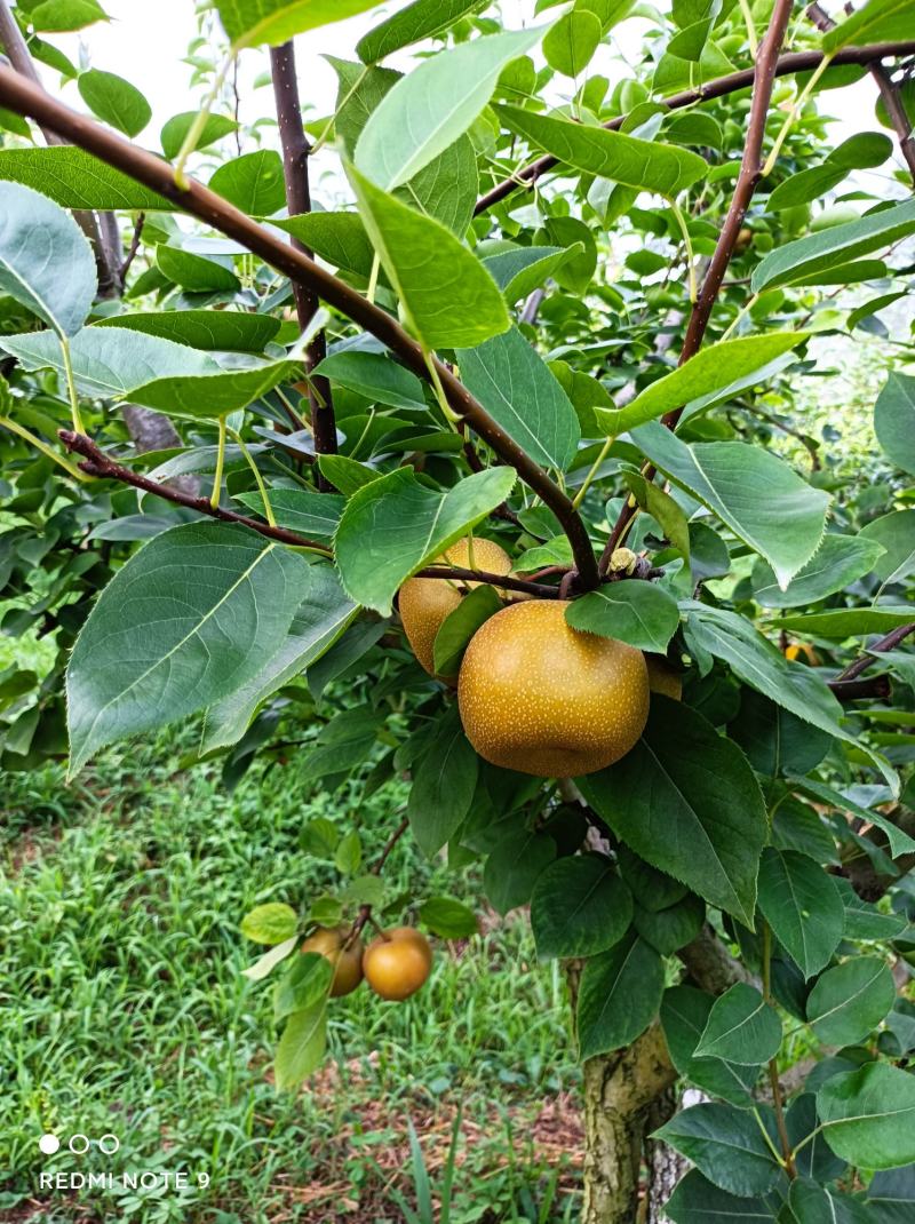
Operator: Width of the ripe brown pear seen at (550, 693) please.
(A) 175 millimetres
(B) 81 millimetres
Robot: B
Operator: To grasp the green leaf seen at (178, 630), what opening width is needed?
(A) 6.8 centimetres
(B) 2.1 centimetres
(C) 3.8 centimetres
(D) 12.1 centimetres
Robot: A
